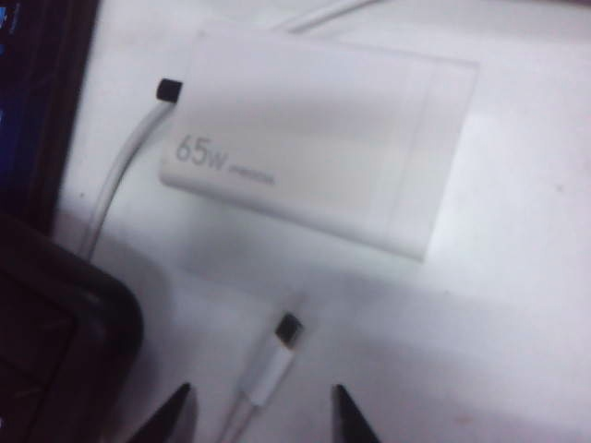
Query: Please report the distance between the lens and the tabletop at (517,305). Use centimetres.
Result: 10.6
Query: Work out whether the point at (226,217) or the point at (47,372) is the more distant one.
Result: point at (226,217)
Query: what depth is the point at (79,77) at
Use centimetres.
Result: 14.7
